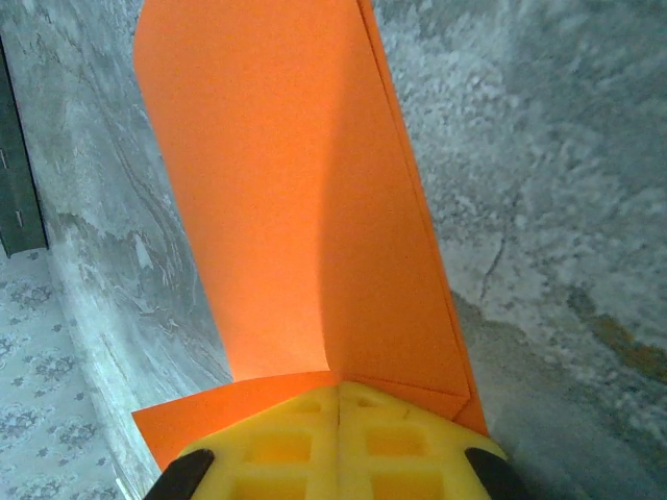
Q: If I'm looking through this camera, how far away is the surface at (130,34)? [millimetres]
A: About 135 millimetres
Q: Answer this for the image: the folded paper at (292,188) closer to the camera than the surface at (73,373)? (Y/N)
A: Y
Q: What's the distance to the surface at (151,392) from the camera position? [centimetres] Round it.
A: About 27 centimetres
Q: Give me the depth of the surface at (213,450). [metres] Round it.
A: About 0.06 metres
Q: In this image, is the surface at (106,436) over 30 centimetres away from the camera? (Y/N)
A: Y
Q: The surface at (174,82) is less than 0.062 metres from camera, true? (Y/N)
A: N
